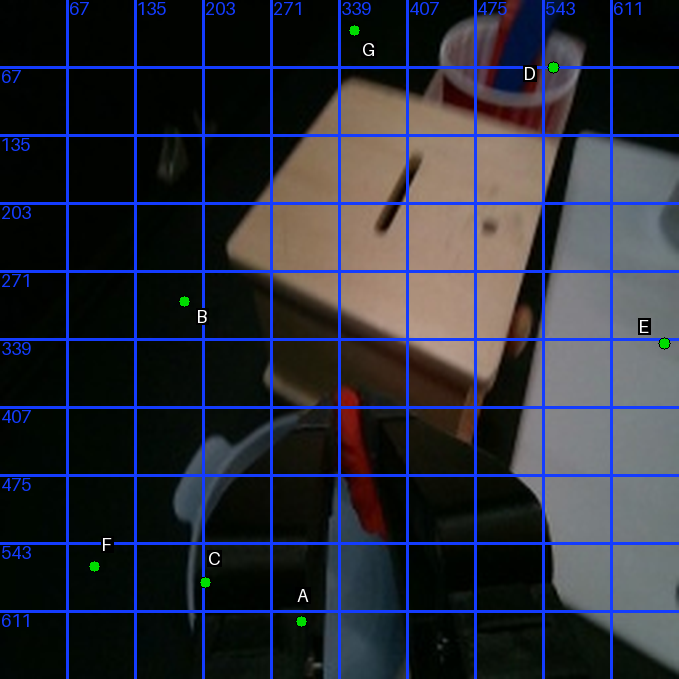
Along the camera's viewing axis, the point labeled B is 36 cm out.
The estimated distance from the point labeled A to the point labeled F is 26 cm.
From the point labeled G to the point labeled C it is 60 cm.
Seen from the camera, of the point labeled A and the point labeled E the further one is the point labeled E.
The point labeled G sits 56 cm from the camera.
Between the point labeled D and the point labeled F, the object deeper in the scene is the point labeled D.
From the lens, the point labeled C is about 7 cm away.
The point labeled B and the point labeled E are 37 cm apart.
